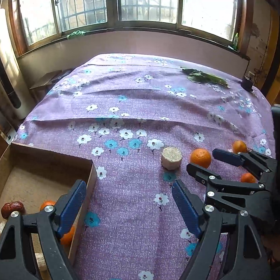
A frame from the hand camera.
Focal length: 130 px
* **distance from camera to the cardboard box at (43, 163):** 18.3 centimeters.
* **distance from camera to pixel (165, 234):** 14.0 centimeters.
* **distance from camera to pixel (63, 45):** 94.7 centimeters.
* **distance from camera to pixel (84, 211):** 14.2 centimeters.
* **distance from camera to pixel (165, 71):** 42.8 centimeters.
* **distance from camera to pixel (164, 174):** 19.6 centimeters.
